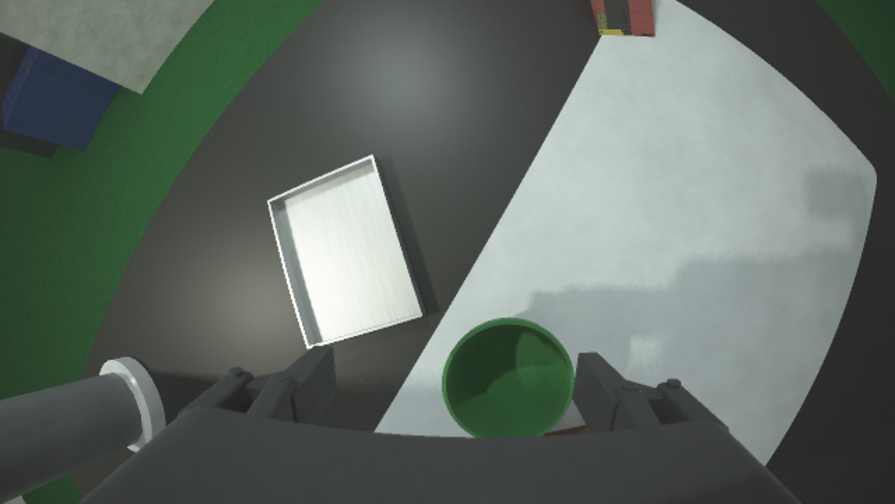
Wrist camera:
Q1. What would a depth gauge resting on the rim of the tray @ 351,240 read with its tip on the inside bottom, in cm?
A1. 0.9 centimetres

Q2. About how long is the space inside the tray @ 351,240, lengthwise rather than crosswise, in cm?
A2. 9.5 centimetres

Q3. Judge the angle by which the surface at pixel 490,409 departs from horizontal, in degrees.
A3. 72°

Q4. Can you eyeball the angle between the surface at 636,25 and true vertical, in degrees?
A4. 64°

